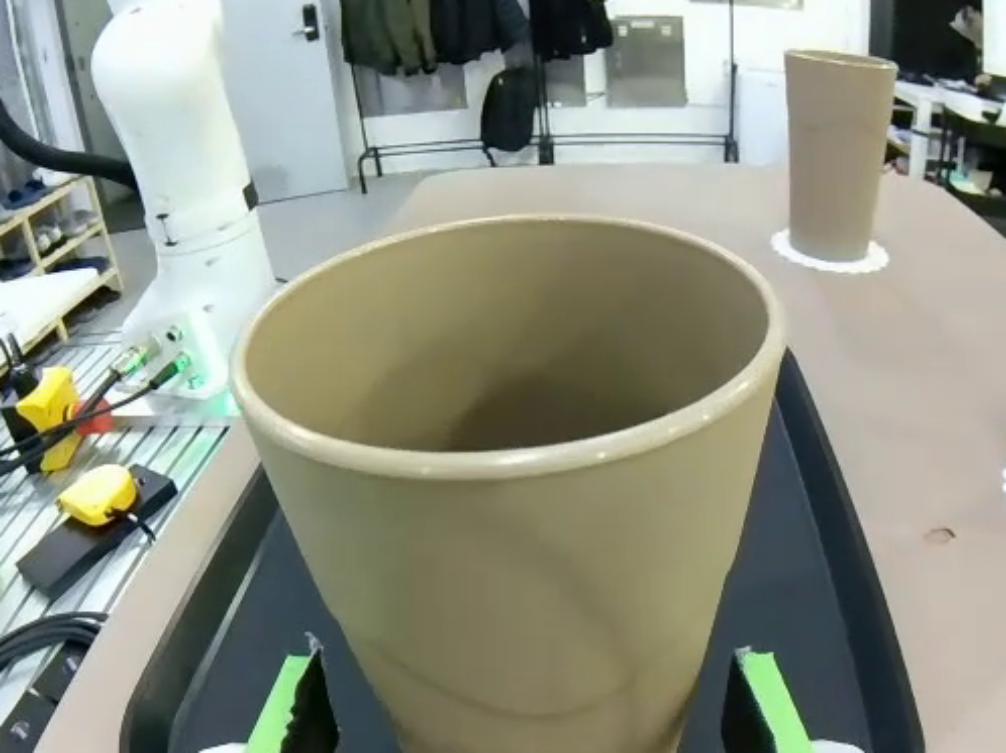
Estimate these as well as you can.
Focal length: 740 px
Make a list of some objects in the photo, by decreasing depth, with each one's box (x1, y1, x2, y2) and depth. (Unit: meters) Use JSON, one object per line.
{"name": "black backpack", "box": [481, 67, 537, 155], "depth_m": 3.338}
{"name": "yellow plug", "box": [59, 464, 137, 527], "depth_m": 0.539}
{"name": "white paper doily", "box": [772, 230, 889, 275], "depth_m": 0.510}
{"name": "brown plastic cup", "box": [786, 50, 897, 262], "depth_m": 0.432}

